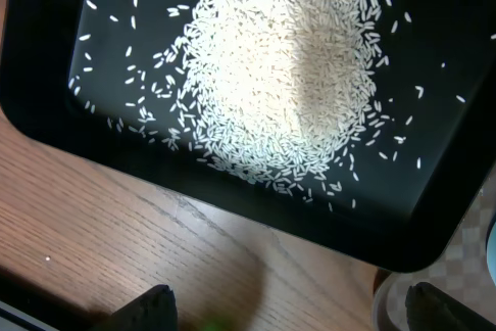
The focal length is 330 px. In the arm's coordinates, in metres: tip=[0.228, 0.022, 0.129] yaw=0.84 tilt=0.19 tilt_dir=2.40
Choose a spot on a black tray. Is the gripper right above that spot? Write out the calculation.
Black tray: pixel (392, 233)
Spot straight below the gripper: (287, 181)
Gap right in the image ≈ 0.075 m
Gap up in the image ≈ -0.037 m
Image right, in the arm's axes = (cos(yaw), sin(yaw)) = (cos(0.84), sin(0.84)) = (0.667, 0.745)
Image up, in the arm's axes = (-sin(yaw), cos(yaw)) = (-0.745, 0.667)
Move = gap right × image right + gap up × image up = 0.075 × (0.667, 0.745) + (-0.037) × (-0.745, 0.667) = (0.078, 0.031) m
Goal = tip + move = (0.228, 0.022) + (0.078, 0.031) = (0.306, 0.053) m
Length of the move = √(0.078² + 0.031²) = 0.084 m
Lined up (within 0.02 m)? 0.084 ≥ 0.02, so no
